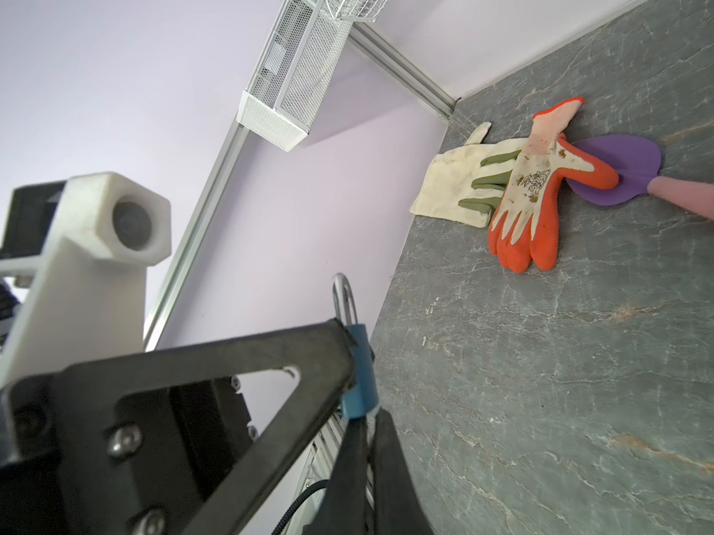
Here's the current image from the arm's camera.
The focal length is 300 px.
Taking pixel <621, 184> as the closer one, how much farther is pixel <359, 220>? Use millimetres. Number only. 361
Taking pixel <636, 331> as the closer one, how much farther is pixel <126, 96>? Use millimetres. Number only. 242
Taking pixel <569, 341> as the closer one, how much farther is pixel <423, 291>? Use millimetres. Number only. 238
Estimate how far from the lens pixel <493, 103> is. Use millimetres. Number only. 545
